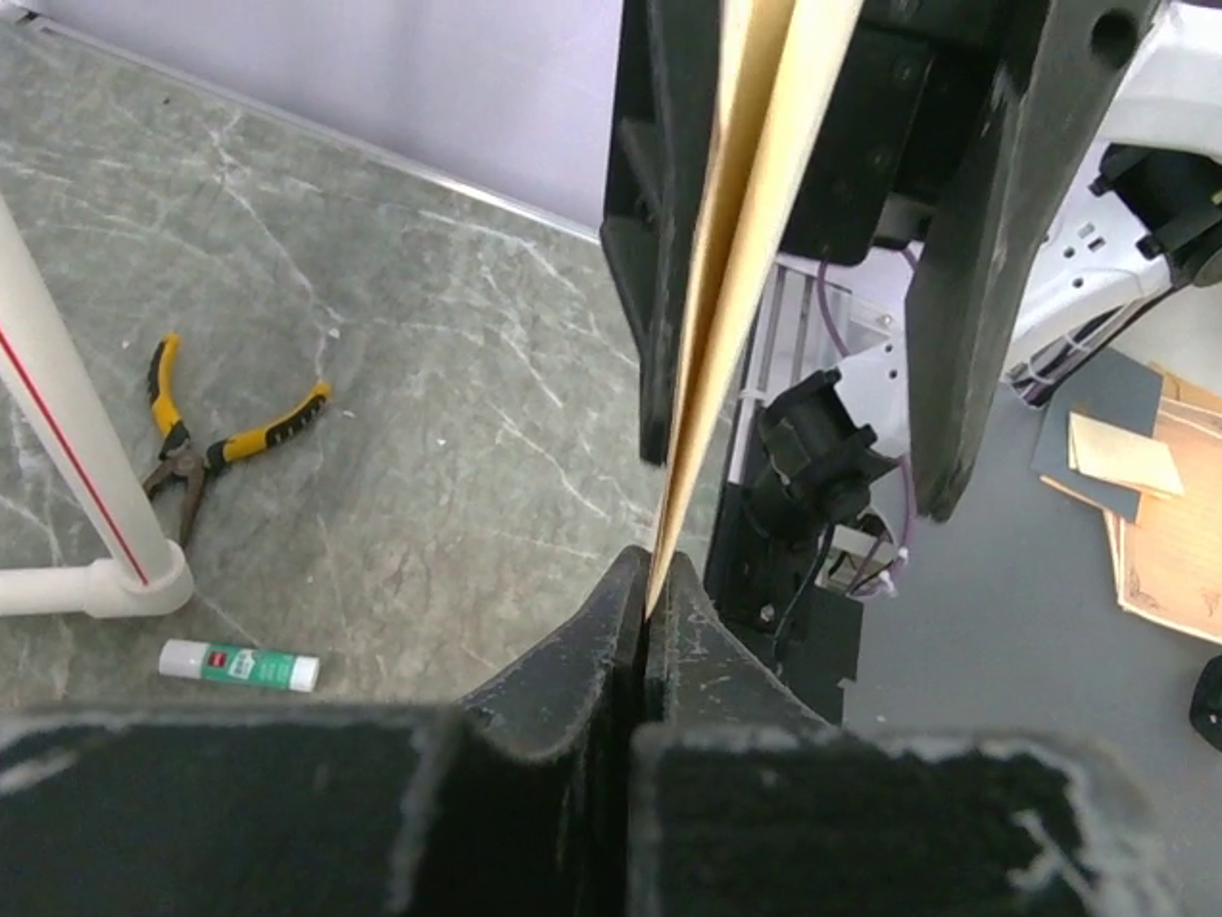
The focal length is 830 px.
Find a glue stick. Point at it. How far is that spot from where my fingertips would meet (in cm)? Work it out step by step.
Where the fingertips would meet: at (657, 564), depth ≈ 14.9 cm
Glue stick: at (193, 662), depth ≈ 46.1 cm
Forward = object depth − fingertip depth = 46.1 − 14.9 = 31.2 cm
Right of the fingertips ≈ -27.3 cm
Down from the fingertips ≈ 9.2 cm
Total distance = √(forward² + right² + down²) = √(31.2² + (-27.3)² + 9.2²) = 42.5 cm
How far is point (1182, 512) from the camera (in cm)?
80.6
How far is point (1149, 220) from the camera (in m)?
0.45
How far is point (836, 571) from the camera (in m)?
0.65
